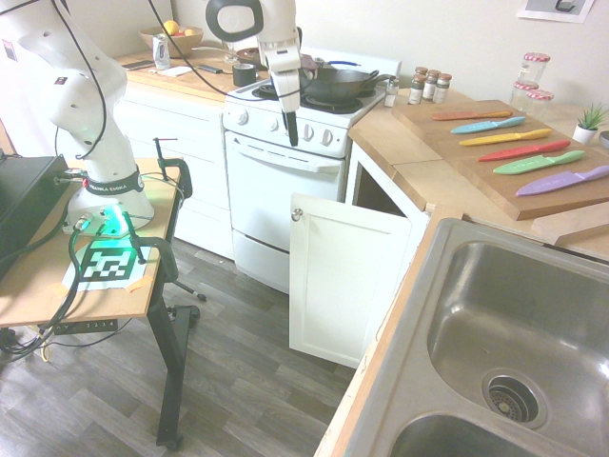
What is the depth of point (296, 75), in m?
0.751
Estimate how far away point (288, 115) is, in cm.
82.9
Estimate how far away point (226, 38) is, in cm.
73.3
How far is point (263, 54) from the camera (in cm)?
77.3
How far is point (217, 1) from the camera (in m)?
0.694
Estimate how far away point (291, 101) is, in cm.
77.1
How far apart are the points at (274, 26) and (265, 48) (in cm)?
4.6
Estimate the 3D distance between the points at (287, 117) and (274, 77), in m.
0.102
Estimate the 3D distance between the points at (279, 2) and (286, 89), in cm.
15.6
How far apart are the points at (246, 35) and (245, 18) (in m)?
0.032
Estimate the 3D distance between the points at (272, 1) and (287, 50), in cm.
8.9
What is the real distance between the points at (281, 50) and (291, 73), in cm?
5.3
